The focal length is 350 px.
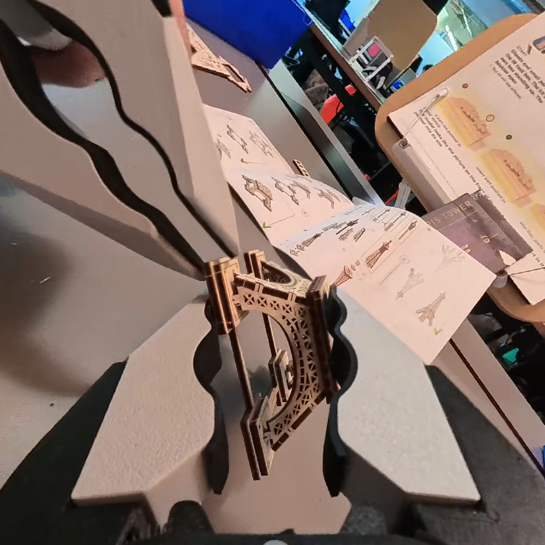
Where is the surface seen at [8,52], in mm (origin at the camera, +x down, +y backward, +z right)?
(-56, -102, -70)

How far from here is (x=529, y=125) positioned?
0.435 m

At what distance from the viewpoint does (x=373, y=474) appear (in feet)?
0.200

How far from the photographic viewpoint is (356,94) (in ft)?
6.674

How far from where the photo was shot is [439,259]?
1.164 ft

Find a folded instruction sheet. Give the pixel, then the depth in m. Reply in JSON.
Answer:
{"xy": [355, 255], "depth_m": 0.324}

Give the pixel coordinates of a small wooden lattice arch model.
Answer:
(283, 354)

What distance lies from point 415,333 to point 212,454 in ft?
0.901

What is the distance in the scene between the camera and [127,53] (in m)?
0.100

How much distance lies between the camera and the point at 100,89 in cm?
27.9

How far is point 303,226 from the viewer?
344 millimetres

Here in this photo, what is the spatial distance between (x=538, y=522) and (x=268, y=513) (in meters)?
0.125

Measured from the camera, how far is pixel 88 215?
11.0 cm

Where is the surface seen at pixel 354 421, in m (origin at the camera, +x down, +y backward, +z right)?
(0.033, -0.071, 0.018)
